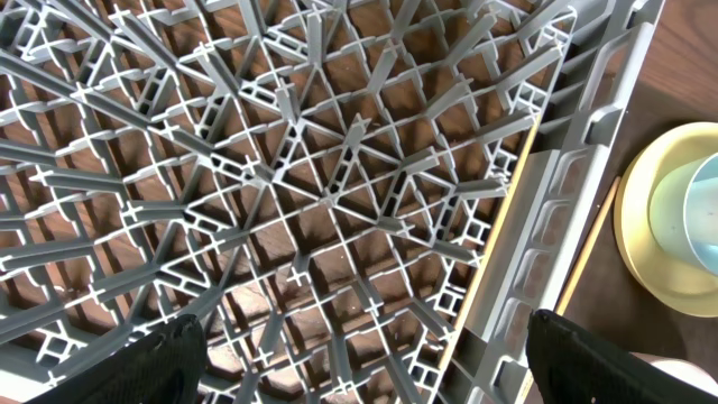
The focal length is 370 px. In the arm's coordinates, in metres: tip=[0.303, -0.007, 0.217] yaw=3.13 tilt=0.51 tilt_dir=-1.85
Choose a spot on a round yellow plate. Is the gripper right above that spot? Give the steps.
Round yellow plate: at (684, 286)
Going straight down, the gripper lands at: (322, 251)
Offset right in the image ≈ 0.353 m
Offset up in the image ≈ -0.035 m
Image right, in the arm's axes = (cos(yaw), sin(yaw)) = (cos(3.13), sin(3.13)) = (-1.000, 0.012)
Image up, in the arm's axes = (-sin(yaw), cos(yaw)) = (-0.012, -1.000)
Move = offset right · image right + offset up · image up = 0.353 · (-1.000, 0.012) + (-0.035) · (-0.012, -1.000) = (-0.353, 0.039) m
Goal = tip + move = (0.303, -0.007) + (-0.353, 0.039) = (-0.050, 0.032) m
Distance to move = √((-0.353)² + 0.039²) = 0.355 m
Lined up (within 0.02 m)? 0.355 ≥ 0.02, so no
